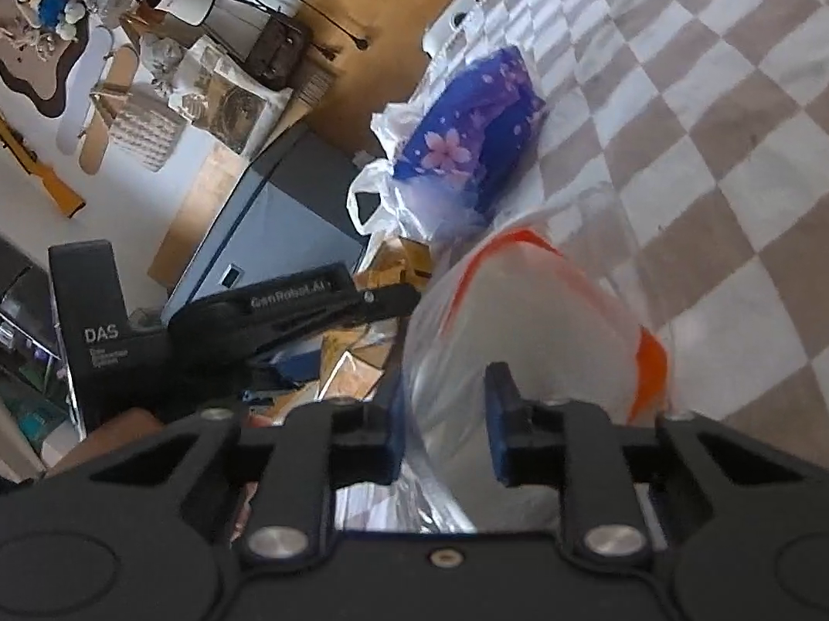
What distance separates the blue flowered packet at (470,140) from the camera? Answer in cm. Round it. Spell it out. Twenty-nine centimetres
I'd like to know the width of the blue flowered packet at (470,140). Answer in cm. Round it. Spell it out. Five centimetres
